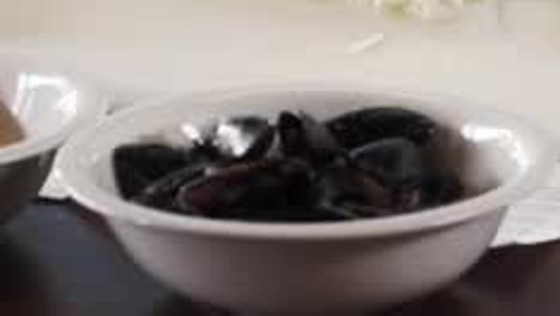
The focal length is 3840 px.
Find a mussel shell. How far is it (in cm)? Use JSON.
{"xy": [250, 192], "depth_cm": 148.0}
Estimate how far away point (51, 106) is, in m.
1.613
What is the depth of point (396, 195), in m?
1.494
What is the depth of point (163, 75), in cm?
181.3
